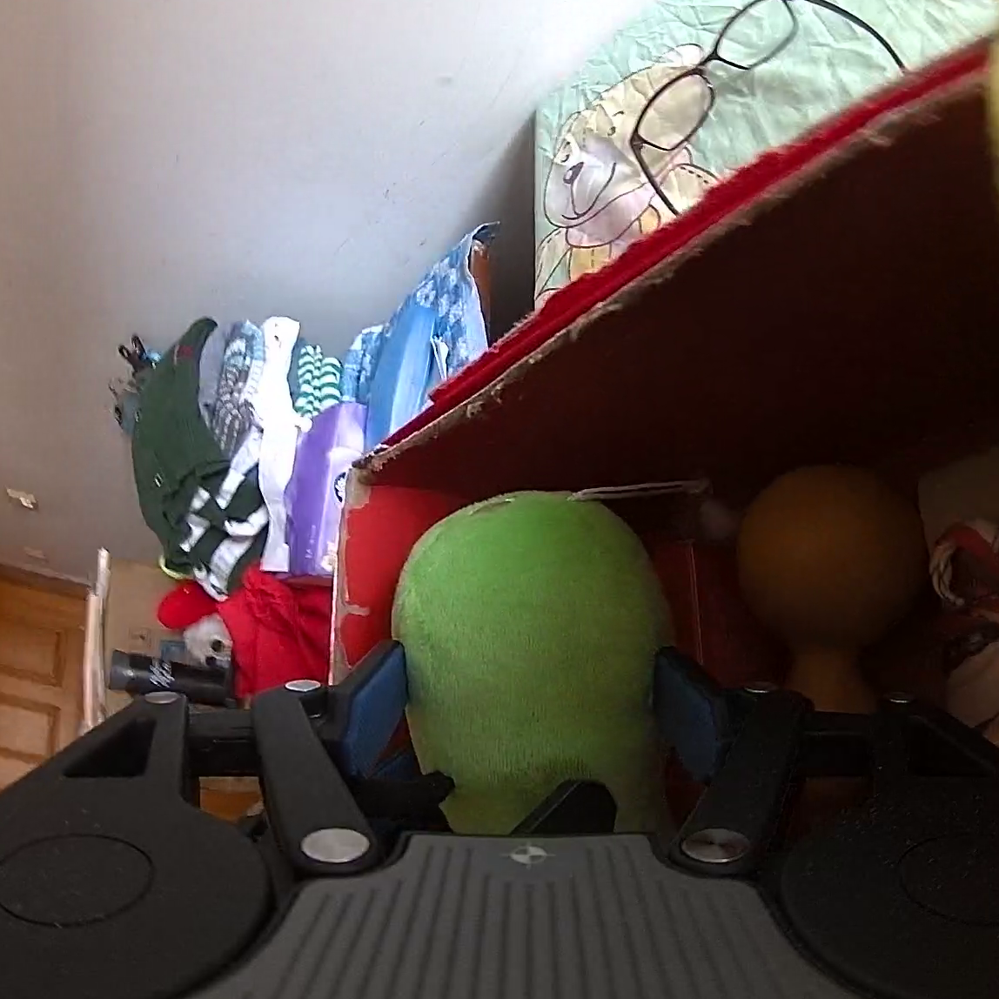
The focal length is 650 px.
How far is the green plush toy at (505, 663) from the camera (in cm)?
13.2
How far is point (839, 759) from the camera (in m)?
0.079
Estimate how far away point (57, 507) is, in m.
1.311
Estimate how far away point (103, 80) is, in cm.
39.3
